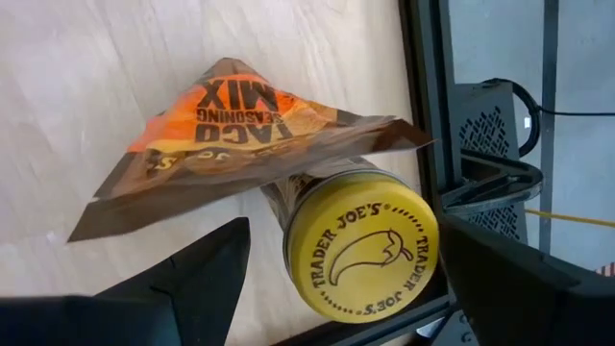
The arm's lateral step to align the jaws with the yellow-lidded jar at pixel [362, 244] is 5 mm to the right.
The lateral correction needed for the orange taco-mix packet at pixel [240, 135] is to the left.
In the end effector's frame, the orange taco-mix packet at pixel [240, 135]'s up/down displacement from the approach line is 32 mm up.
